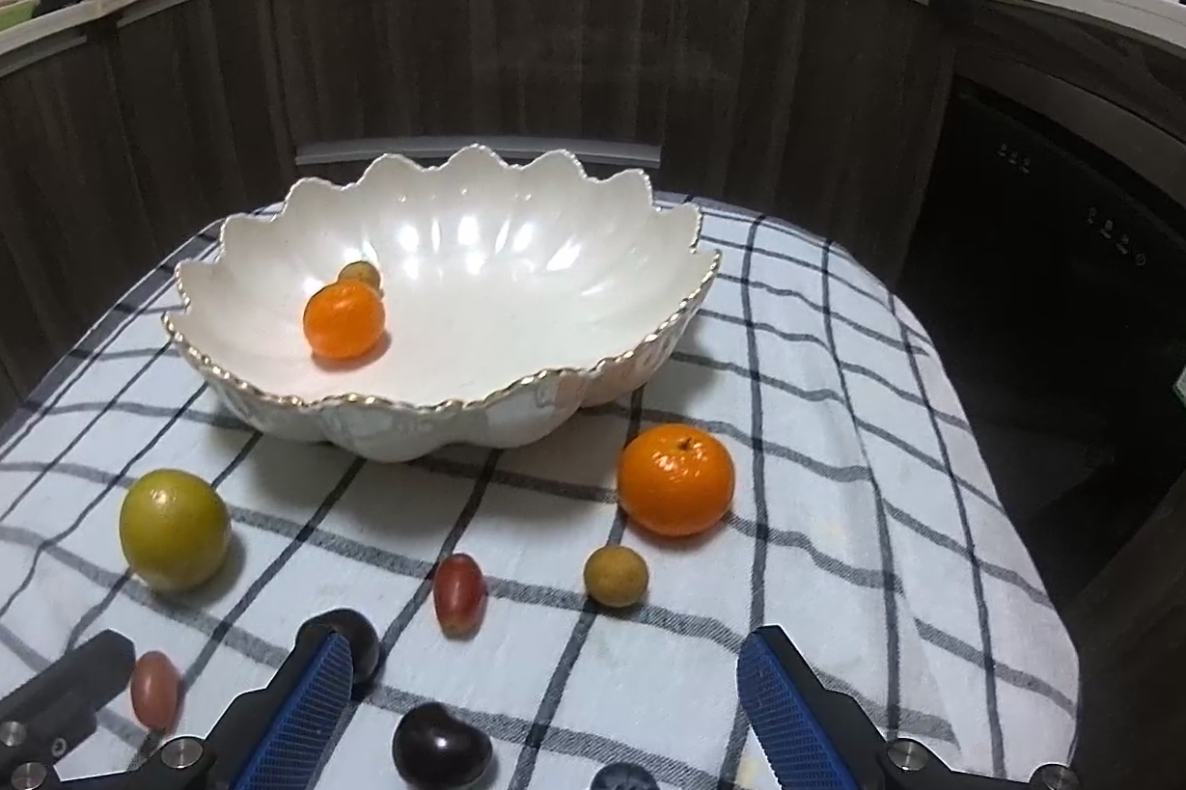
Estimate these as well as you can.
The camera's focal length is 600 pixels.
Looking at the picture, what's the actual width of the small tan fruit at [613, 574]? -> Approx. 0.9 inches.
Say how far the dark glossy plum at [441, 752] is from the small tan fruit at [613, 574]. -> Approx. 3.3 inches.
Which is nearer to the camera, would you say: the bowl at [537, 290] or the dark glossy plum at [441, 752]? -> The dark glossy plum.
